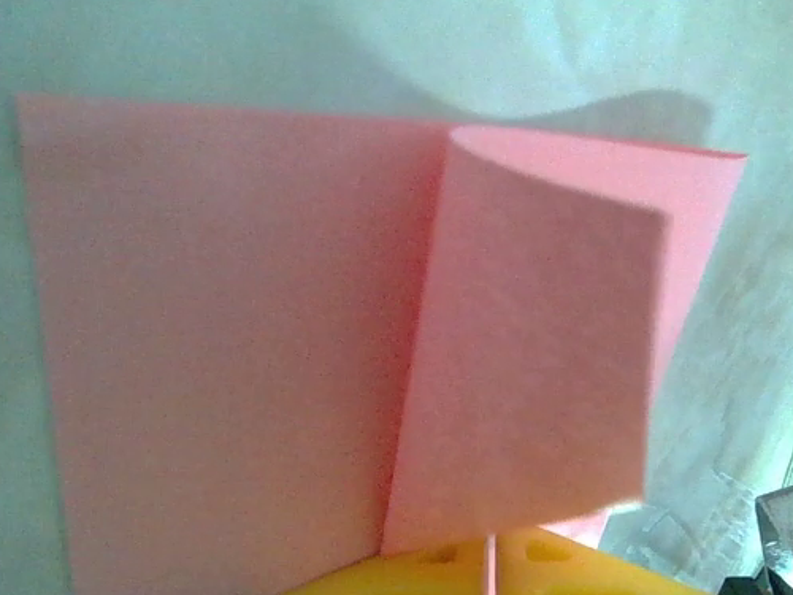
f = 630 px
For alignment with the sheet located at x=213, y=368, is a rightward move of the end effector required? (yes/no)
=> No.
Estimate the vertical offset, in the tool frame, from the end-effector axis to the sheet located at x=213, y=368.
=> Estimate: 4.6cm up.
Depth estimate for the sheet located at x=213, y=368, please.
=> It's roughly 5.2cm from the lens.
